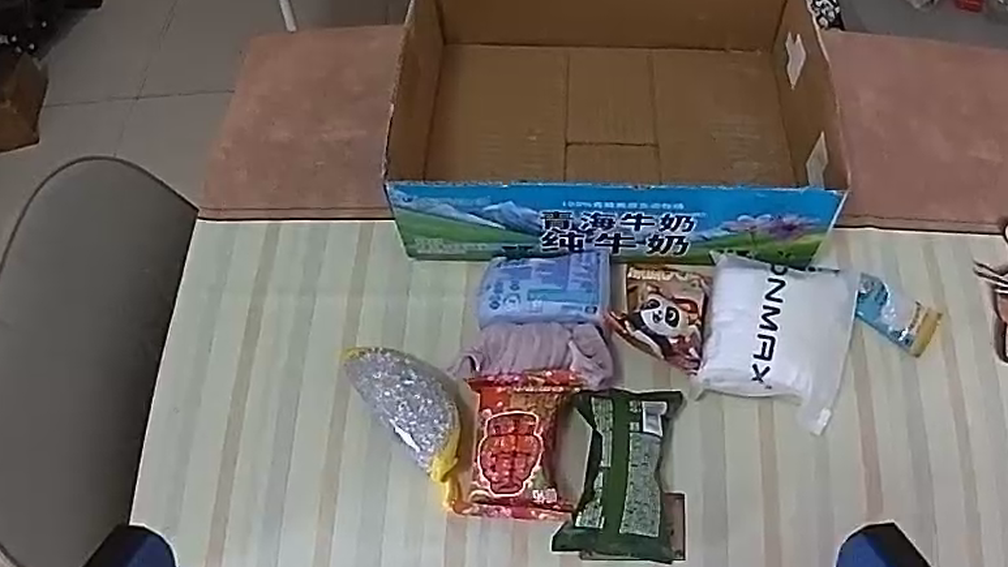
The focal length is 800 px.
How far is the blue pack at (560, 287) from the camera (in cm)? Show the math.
True span ≈ 9.4 cm
Opposite edges: (478, 289), (607, 287)
Span in pixels = sqrt((607 - 478)^2 + (289 - 287)^2) = 129 px
Distance = focal length * true span / span in pixels = 800 * 9.4 / 129 = 58.3 cm
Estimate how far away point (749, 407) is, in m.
0.572
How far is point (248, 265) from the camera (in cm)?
65.6
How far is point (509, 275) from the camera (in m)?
0.591
